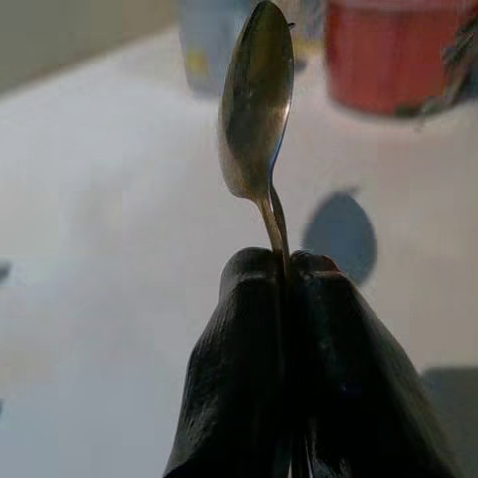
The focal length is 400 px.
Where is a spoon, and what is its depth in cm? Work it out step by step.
Location: (257, 90)
Opposite edges: (219, 135), (282, 137)
Size in pixels = sqrt((282 - 219)**2 + (137 - 135)**2) = 63 px
Real size ~ 1.9 cm
Distance = focal length * real size / size in pixels = 400 * 1.9 / 63 = 12.1 cm
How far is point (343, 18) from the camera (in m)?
0.268
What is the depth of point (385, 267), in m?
0.197
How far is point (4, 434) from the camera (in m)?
0.146
